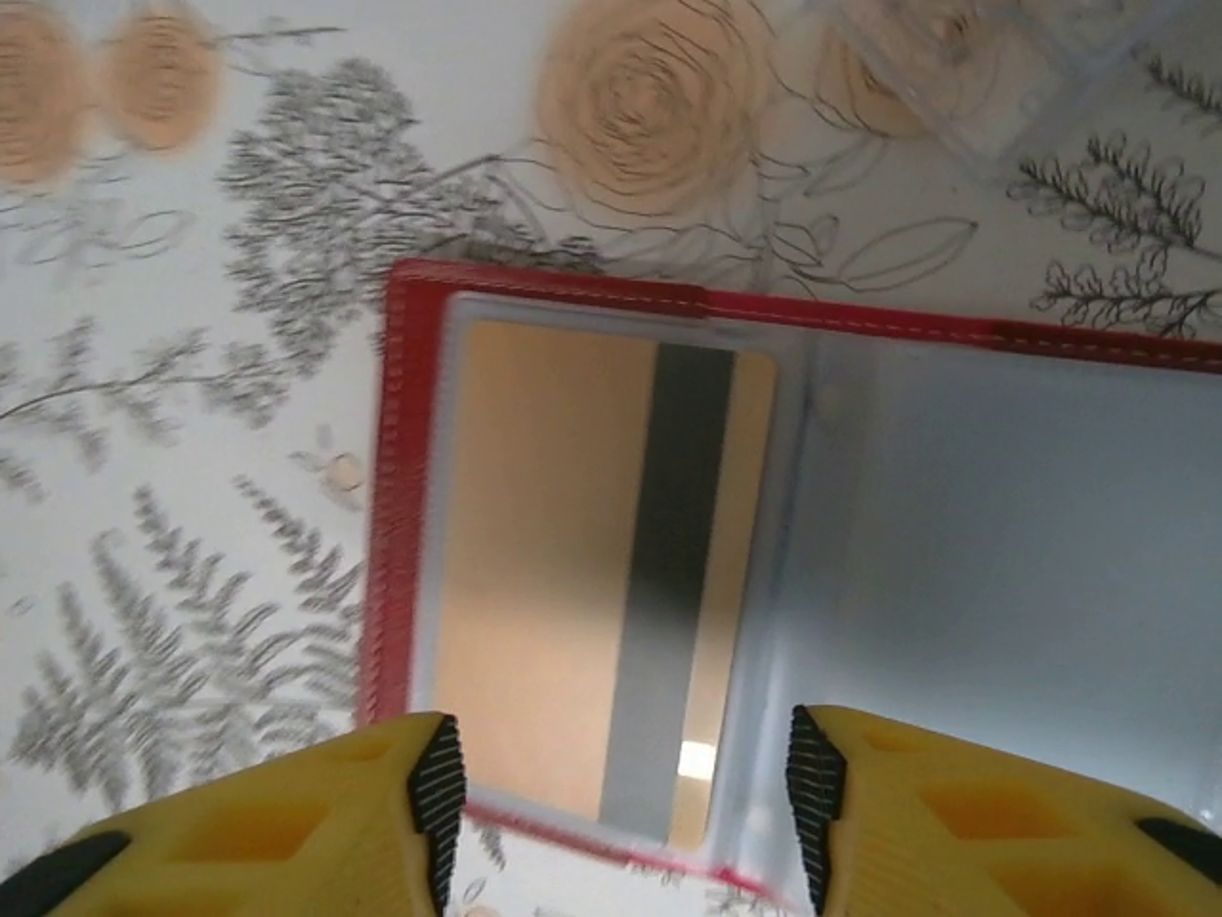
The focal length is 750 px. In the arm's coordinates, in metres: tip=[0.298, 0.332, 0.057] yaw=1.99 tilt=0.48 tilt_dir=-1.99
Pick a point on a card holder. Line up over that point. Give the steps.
Card holder: at (955, 554)
Spot straight below the gripper: (688, 655)
Offset right in the picture ≈ 0.040 m
Offset up in the picture ≈ 0.019 m
Picture right, in the arm's axes = (cos(yaw), sin(yaw)) = (cos(1.99), sin(1.99)) = (-0.407, 0.913)
Picture up, in the arm's axes = (-sin(yaw), cos(yaw)) = (-0.913, -0.407)
Move = offset right · picture right + offset up · picture up = 0.040 · (-0.407, 0.913) + 0.019 · (-0.913, -0.407) = (-0.034, 0.029) m
Target = tip + move = (0.298, 0.332) + (-0.034, 0.029) = (0.264, 0.361) m
Length of the move = √((-0.034)² + 0.029²) = 0.045 m
Lined up before the move (within 0.02 m)? 0.045 ≥ 0.02, so no
